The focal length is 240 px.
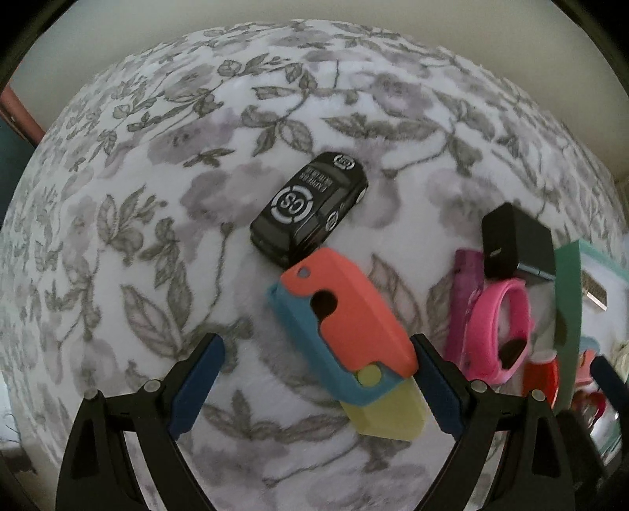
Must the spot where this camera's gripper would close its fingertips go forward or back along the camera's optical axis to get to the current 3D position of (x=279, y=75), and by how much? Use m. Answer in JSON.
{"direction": "forward", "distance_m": 0.033}

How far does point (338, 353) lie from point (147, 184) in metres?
0.169

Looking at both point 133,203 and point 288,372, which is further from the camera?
point 133,203

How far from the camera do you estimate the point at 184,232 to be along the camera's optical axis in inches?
5.10

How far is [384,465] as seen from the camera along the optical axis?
9.8 centimetres

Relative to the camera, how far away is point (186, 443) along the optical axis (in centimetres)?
10.0

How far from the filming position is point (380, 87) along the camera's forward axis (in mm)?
156

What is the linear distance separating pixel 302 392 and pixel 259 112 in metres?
0.184

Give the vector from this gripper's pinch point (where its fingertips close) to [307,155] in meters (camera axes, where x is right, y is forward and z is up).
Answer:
(-0.004, 0.009, 0.107)

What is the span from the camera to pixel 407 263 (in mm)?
124

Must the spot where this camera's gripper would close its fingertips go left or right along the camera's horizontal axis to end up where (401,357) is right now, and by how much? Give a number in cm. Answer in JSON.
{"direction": "right", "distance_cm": 3.5}

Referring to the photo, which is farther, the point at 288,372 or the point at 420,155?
the point at 420,155

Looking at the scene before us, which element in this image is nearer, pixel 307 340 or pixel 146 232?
pixel 307 340

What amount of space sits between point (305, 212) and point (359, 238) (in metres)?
0.038

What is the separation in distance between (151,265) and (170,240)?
0.020 m

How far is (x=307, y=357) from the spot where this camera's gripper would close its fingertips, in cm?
2.9

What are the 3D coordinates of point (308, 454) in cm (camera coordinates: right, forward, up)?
(-0.3, 10.1, -9.8)

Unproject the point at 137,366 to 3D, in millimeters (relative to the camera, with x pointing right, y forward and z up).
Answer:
(-108, 111, -59)

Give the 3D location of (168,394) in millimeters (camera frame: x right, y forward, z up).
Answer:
(-49, 63, -42)

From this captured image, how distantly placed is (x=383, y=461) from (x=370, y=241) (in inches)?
4.92

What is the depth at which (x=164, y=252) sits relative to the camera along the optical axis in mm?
127

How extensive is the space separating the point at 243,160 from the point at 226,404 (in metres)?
0.145

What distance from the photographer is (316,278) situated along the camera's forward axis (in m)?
0.101

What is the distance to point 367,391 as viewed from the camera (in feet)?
0.286

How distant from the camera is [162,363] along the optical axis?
0.367ft
